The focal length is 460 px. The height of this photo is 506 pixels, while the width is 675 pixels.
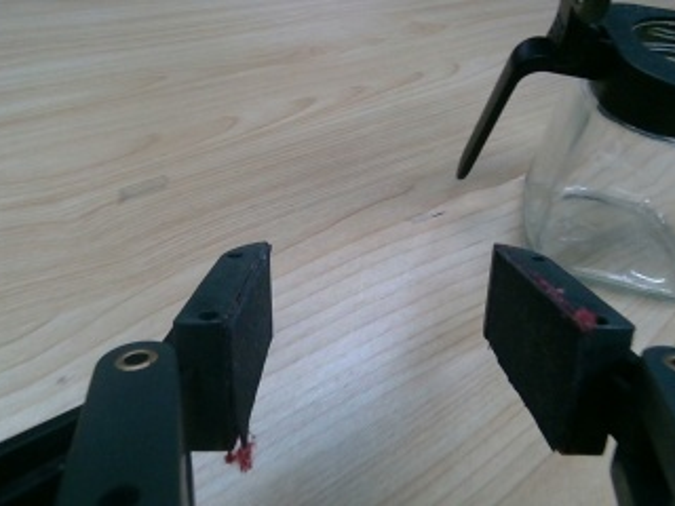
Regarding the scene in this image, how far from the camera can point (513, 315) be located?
0.296 ft

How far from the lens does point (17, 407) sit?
130 millimetres

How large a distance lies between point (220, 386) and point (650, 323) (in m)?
0.167

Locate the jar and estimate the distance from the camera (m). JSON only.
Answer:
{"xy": [648, 190], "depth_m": 0.148}

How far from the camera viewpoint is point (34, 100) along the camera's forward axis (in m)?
0.245

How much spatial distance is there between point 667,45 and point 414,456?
6.59 inches

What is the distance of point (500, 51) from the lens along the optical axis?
0.343m

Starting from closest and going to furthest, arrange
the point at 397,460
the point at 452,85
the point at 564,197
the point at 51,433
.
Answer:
the point at 51,433 < the point at 397,460 < the point at 564,197 < the point at 452,85

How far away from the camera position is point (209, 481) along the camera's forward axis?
0.120 meters

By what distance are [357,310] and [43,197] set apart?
5.60 inches

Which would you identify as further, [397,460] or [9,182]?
[9,182]

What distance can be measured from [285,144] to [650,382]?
0.199 meters

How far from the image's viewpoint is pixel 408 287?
17.3 cm

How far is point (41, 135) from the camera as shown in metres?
0.222

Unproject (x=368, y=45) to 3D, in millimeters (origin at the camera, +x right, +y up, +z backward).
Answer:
(22, 151, -332)

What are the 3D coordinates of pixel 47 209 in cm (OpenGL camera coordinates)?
(-12.0, 1.8, -18.8)

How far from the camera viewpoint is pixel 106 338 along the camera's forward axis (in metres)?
0.148

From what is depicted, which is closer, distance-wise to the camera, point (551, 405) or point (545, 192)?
point (551, 405)
